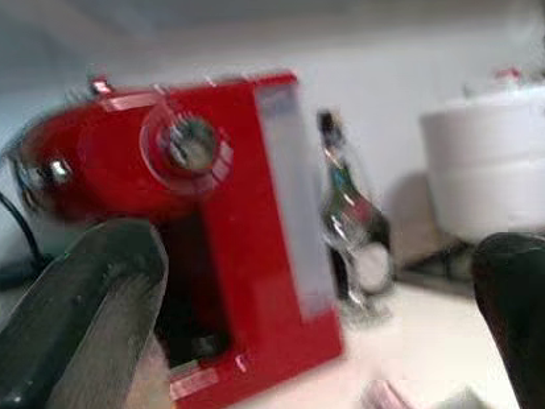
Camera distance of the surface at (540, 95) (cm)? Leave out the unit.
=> 58.6
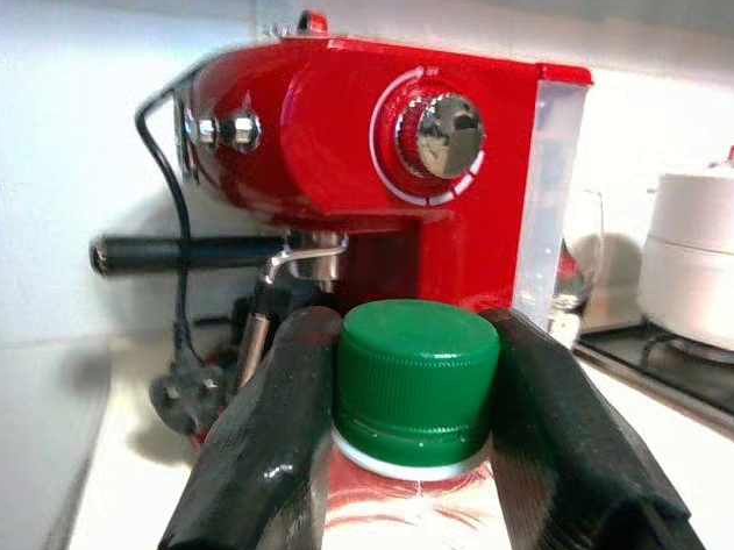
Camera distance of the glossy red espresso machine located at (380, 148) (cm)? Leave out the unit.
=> 24.5
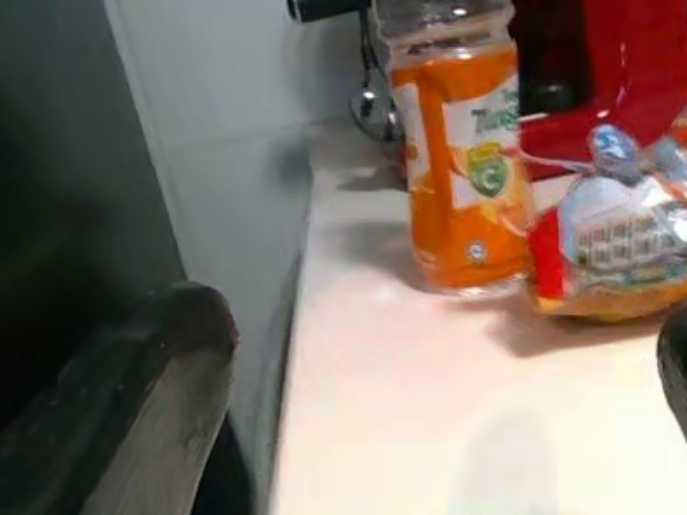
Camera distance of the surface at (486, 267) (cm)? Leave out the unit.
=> 29.4
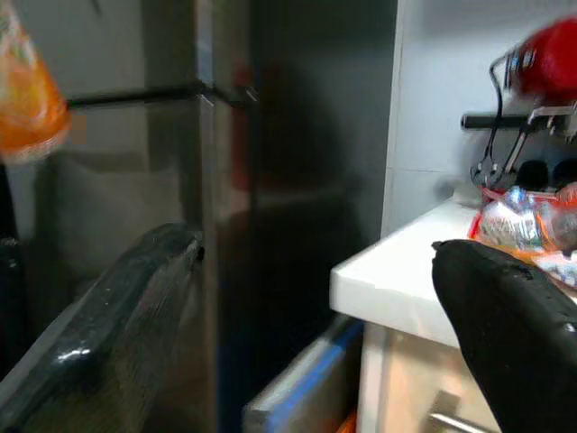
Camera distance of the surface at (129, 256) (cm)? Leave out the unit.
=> 7.3
